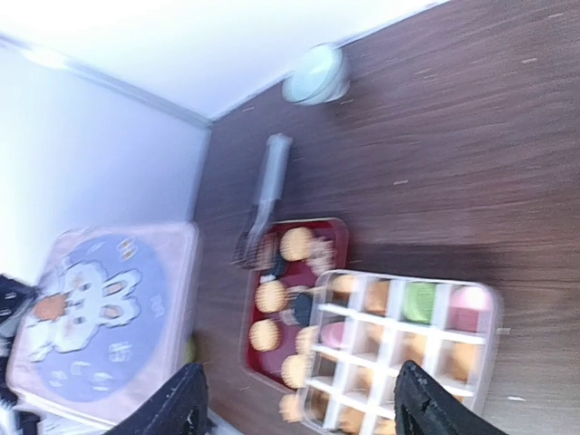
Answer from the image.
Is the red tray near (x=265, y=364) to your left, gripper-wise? Yes
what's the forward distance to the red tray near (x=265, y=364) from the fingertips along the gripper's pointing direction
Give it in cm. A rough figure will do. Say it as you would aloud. Twenty-four centimetres
